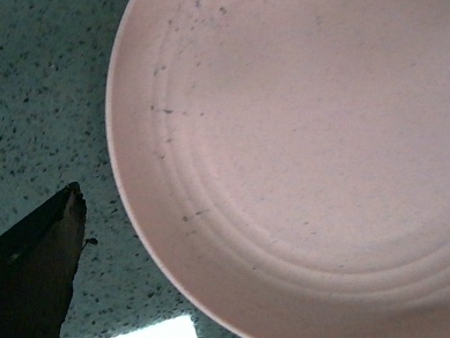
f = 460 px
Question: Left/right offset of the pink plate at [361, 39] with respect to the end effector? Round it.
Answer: I need to move sideways to line up with the pink plate, and the move is 0.05 m to the right.

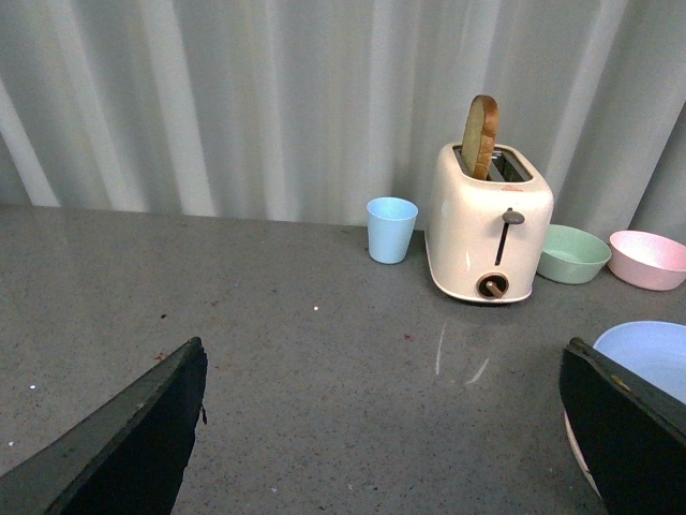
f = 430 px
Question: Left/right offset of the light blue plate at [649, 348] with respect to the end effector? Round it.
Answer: I need to move sideways to line up with the light blue plate, and the move is 0.30 m to the right.

